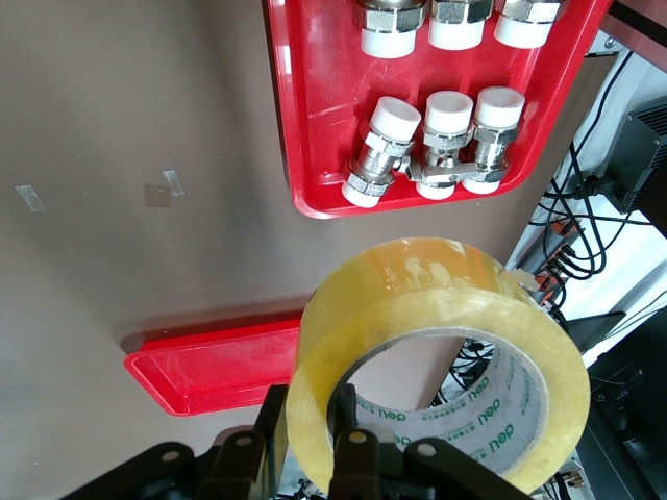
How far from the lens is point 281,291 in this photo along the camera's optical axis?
56.6 cm

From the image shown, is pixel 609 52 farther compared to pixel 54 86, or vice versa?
pixel 609 52

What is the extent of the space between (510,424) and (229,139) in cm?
32.0

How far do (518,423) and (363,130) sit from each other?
0.935 ft

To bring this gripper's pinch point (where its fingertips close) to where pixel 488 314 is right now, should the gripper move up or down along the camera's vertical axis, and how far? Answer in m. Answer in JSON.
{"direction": "up", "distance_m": 0.043}

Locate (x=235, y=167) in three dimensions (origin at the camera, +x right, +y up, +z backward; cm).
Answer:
(-10.0, 8.6, -39.6)

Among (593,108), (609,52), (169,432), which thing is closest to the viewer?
(609,52)

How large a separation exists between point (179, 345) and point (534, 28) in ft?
1.833

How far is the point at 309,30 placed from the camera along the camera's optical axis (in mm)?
309

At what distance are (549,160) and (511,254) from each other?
0.173m

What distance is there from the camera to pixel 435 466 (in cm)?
10.2

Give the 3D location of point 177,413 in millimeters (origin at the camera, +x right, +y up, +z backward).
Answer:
(-279, -278, -704)

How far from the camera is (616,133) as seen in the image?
455 millimetres

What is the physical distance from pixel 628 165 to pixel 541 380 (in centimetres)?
44.1

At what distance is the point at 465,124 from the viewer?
14.42 inches

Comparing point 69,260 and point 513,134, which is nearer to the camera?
point 513,134

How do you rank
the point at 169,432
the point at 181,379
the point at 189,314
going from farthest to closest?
the point at 169,432, the point at 181,379, the point at 189,314

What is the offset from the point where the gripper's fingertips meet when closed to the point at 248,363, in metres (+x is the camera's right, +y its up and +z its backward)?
(-0.139, -0.122, -0.519)

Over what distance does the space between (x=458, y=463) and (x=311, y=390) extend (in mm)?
55

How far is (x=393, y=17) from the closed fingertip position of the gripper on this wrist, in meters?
0.258

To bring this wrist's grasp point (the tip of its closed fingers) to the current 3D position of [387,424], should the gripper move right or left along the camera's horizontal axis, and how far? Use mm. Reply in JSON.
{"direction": "right", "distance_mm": 35}

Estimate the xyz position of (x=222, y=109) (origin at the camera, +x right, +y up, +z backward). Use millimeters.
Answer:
(-99, 126, -349)

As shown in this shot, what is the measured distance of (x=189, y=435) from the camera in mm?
935

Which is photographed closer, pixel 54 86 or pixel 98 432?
pixel 54 86

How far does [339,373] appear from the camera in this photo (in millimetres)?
137

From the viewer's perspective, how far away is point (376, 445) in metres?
0.115

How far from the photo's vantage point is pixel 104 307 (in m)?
0.526
